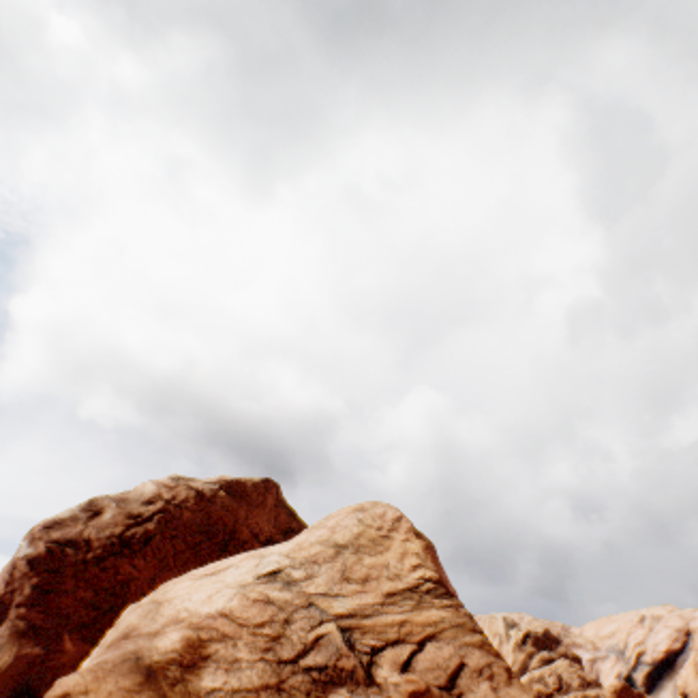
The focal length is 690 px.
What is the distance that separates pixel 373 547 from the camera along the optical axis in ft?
118

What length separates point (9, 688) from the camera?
41.2 m

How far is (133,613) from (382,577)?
12087mm

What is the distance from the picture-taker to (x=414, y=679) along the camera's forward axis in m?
27.5

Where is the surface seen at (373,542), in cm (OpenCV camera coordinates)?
(133, 1080, 3633)

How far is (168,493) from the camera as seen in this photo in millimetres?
53428

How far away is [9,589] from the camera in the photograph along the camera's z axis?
45164 mm

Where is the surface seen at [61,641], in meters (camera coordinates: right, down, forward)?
(-18.63, 19.26, 43.01)

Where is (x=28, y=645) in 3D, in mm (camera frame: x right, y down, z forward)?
(-20503, 19340, 42578)

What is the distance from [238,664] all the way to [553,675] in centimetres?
5678

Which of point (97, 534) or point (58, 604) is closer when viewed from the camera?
point (58, 604)

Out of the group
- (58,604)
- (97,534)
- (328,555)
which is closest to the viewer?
(328,555)

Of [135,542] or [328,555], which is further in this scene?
[135,542]

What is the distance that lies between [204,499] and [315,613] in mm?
26977

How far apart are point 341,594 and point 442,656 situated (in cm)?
567

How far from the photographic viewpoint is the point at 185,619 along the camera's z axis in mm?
28326

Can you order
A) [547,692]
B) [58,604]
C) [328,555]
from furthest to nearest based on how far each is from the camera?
[547,692], [58,604], [328,555]

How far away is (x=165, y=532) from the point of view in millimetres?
50389

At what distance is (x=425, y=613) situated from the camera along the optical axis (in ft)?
104

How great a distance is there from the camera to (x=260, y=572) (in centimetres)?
3407

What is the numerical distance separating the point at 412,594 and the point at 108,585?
24376mm

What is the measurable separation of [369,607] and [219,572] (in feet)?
27.7
